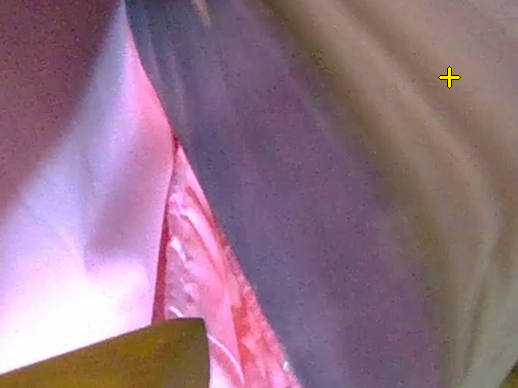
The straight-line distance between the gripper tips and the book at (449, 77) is 5.0 centimeters.
